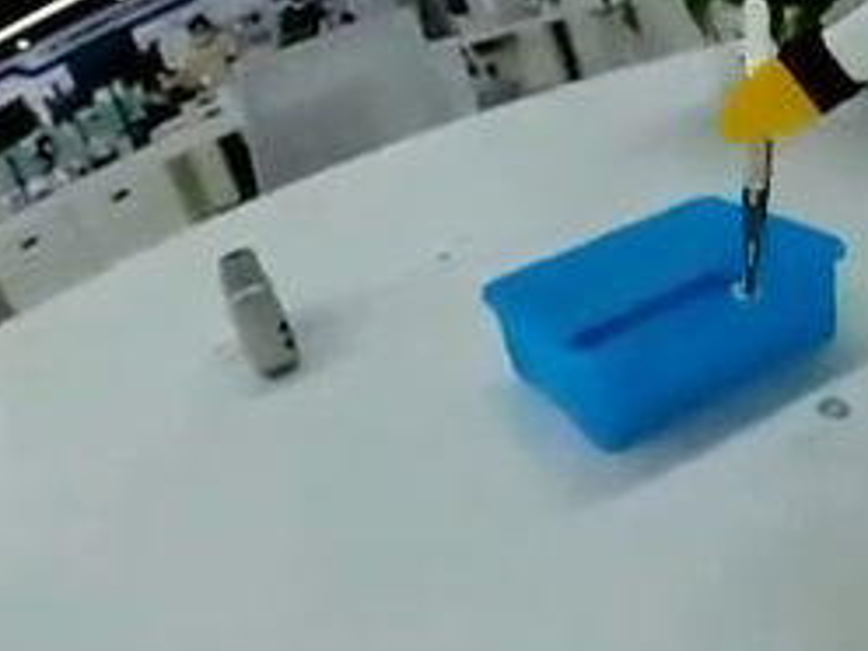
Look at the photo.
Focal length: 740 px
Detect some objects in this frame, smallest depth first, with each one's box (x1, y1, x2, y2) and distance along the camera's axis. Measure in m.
1. blue plastic bin: [483, 200, 844, 452], 0.405 m
2. gray cylindrical object: [220, 248, 301, 378], 0.497 m

